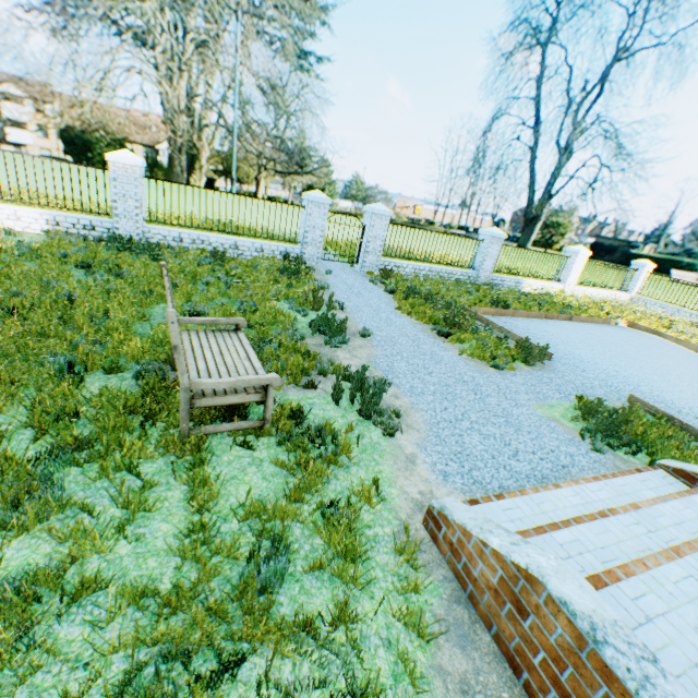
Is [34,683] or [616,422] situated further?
[616,422]

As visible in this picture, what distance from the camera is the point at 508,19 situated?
5128 centimetres

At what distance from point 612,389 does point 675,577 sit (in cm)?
544

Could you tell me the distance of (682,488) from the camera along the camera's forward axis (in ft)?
13.4

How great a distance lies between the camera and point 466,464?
4.05 meters

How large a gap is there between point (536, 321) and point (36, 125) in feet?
207

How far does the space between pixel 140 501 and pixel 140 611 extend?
2.58 feet

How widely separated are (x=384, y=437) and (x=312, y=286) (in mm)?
5980

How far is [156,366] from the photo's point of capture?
466 cm

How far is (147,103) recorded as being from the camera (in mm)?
49656

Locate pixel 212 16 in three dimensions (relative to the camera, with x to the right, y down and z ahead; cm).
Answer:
(-1851, -4490, 4719)

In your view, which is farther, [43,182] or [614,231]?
[614,231]

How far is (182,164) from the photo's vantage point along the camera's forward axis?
55219mm

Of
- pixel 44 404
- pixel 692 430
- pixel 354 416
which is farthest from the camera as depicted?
pixel 692 430

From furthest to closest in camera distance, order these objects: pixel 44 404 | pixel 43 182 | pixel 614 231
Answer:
1. pixel 614 231
2. pixel 43 182
3. pixel 44 404

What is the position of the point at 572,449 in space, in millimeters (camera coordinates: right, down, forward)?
(3006, 1359, 4703)

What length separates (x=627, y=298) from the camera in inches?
752

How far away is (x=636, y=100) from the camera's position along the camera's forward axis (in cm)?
5278

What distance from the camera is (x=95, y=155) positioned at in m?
49.3

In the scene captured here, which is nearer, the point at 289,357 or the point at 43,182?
the point at 289,357

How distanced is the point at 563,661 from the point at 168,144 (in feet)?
221

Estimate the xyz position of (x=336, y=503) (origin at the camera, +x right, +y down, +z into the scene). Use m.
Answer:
(-0.11, 1.40, 3.17)

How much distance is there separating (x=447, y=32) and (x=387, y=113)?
522 inches
